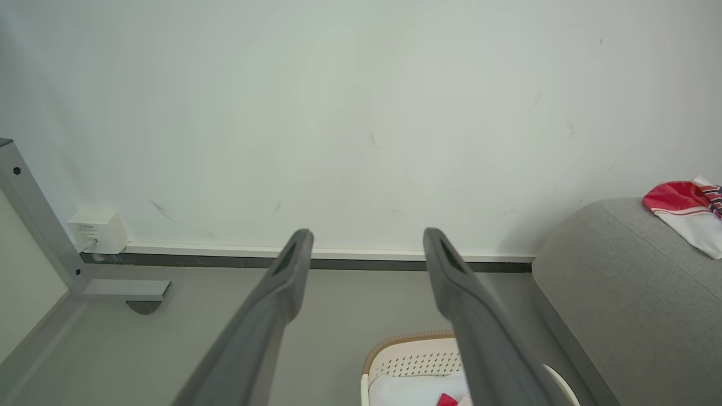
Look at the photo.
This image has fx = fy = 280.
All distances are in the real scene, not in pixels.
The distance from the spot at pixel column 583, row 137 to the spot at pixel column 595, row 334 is 41.3 cm.
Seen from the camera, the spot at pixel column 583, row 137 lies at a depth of 59.9 cm.
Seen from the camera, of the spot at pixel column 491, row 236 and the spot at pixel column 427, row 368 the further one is the spot at pixel column 491, row 236.
